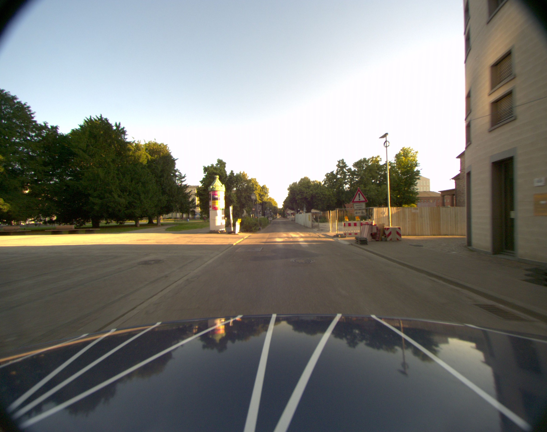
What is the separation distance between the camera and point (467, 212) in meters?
8.06

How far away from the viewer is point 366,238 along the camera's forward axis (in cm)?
1081

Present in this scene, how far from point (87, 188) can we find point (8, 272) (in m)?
21.9

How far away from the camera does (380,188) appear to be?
5200cm

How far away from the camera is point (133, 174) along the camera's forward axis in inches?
986

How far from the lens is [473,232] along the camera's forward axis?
24.0 ft

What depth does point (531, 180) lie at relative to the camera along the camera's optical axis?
5.18m

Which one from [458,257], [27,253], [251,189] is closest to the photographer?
[458,257]

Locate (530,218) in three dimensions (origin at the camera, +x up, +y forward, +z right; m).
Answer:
(-0.01, 5.22, 6.97)

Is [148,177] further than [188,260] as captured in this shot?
Yes

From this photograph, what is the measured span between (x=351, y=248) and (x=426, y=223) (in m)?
7.35

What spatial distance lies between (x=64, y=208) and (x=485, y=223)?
3774 centimetres

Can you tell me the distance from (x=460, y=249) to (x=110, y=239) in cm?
2058

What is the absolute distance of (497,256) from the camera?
629cm

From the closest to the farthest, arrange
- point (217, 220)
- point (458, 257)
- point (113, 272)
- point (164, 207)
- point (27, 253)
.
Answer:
point (113, 272) → point (458, 257) → point (27, 253) → point (217, 220) → point (164, 207)

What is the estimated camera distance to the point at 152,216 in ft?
91.5

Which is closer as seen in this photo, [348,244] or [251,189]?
[348,244]

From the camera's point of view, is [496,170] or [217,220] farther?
[217,220]

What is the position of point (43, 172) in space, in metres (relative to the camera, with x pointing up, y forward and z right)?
(5.16, 21.53, -25.92)

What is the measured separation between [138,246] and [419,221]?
17957 mm

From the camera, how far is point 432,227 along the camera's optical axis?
524 inches

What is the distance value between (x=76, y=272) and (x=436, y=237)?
18671 mm

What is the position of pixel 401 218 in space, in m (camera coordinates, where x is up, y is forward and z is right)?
(-0.02, 13.44, 8.91)
